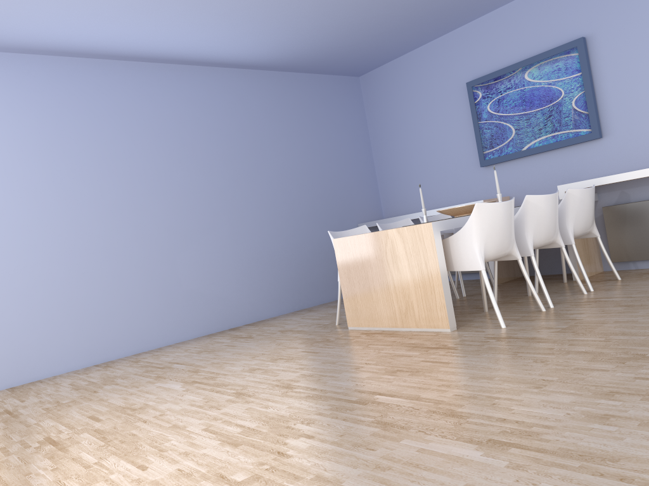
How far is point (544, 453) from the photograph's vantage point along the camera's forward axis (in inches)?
64.8

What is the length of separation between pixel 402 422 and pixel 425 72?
16.6ft

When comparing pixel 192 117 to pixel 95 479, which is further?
pixel 192 117

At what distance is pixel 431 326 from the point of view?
3736mm

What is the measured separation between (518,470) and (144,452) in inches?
58.0

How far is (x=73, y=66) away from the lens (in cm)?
496

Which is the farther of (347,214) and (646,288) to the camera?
(347,214)

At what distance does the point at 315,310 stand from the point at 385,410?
12.1 feet

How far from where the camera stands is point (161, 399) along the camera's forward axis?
314 cm

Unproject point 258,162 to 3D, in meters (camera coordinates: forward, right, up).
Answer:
(6.08, -0.71, 0.87)

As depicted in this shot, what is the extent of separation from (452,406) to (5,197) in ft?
13.1

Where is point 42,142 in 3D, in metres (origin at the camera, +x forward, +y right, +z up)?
(4.74, -2.38, 0.85)

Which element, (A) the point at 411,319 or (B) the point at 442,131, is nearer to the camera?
(A) the point at 411,319

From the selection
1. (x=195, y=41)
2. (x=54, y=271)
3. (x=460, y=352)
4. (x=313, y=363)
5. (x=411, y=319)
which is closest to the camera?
(x=460, y=352)

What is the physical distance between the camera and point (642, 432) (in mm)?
1673

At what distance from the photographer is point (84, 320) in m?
4.80

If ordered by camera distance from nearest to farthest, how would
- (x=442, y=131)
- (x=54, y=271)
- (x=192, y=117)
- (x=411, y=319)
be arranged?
(x=411, y=319)
(x=54, y=271)
(x=192, y=117)
(x=442, y=131)

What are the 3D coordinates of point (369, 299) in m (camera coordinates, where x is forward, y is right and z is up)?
(4.17, 0.33, -0.42)

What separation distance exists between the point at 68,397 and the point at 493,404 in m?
2.80

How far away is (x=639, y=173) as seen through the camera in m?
4.37

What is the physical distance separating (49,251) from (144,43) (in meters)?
1.98

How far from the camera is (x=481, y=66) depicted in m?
5.81

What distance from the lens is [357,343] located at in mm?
3757
